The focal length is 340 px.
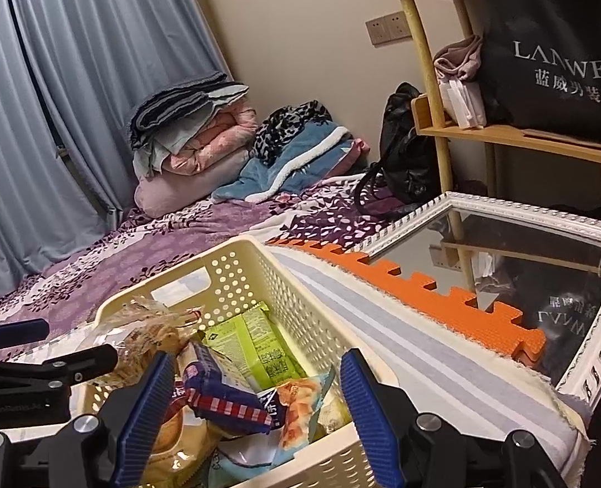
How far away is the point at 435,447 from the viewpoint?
0.067m

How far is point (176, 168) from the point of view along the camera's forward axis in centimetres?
133.8

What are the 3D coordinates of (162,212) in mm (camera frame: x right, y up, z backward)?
(-596, 144, -1403)

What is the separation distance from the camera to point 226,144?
1.399m

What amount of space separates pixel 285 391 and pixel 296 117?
124.8 centimetres

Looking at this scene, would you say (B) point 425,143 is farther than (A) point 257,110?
No

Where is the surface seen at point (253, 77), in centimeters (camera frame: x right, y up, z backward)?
(-22.2, 87.0, -162.0)

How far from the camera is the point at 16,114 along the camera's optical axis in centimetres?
110.6

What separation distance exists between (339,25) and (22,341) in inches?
48.74

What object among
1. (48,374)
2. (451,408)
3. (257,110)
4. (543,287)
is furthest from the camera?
(257,110)

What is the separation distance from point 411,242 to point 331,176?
75.7 cm

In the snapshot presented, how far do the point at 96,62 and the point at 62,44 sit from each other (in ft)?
0.730

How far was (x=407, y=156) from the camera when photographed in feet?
2.590

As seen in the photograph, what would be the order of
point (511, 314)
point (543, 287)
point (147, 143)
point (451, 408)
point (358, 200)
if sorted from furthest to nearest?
point (147, 143) → point (358, 200) → point (543, 287) → point (511, 314) → point (451, 408)

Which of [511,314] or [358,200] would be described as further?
[358,200]

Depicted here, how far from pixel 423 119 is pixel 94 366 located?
68.1 cm

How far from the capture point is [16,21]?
969 mm

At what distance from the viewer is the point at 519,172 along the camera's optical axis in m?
0.758

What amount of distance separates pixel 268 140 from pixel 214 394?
1.216m

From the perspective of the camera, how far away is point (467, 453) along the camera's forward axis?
0.220 feet

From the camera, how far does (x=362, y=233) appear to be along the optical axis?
78.4 centimetres

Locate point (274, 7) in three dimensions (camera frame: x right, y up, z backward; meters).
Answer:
(-0.077, 1.029, -1.219)

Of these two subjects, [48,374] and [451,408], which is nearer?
[48,374]
